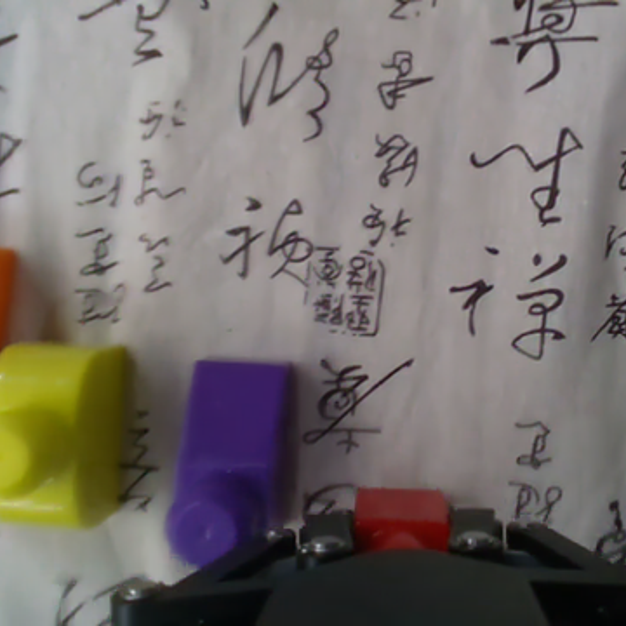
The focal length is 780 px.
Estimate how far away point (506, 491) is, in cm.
28.6
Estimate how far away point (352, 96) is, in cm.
28.3
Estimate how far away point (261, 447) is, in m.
0.254
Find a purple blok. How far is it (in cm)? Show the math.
Location: (228, 461)
Edges: (178, 460), (278, 468)
Apparent size = sqrt((278 - 178)^2 + (468 - 460)^2) = 100 px
Physical size ≈ 3.2 cm
Depth = focal length * physical size / apparent size = 780 * 3.2 / 100 = 25.0 cm
